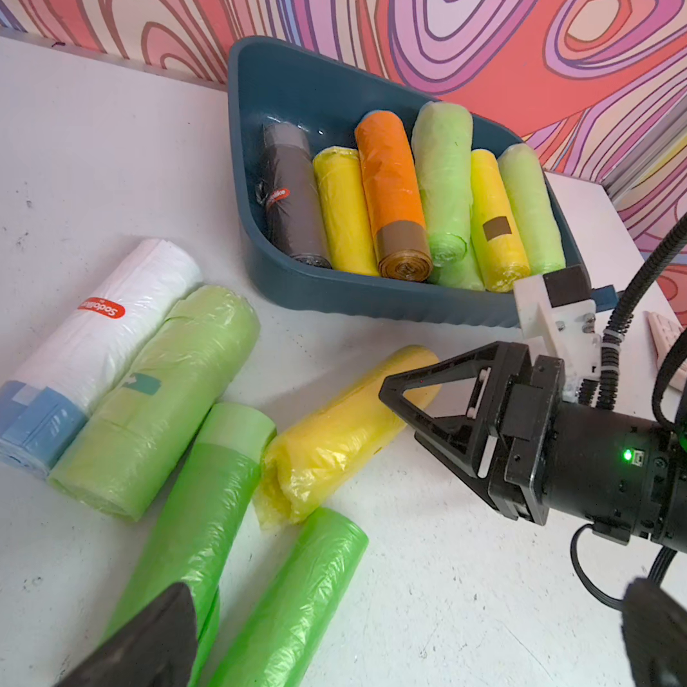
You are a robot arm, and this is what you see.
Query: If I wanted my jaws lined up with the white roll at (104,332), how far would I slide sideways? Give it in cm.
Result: 17.1 cm left
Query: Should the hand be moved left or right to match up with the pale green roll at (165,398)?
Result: left
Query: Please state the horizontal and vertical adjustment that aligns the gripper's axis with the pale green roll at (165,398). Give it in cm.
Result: 13.1 cm left, 3.5 cm down
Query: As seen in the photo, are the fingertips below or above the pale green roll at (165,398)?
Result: below
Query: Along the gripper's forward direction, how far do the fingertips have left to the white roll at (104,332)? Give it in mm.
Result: around 165 mm
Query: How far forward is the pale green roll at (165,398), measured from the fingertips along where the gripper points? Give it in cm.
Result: around 14.2 cm
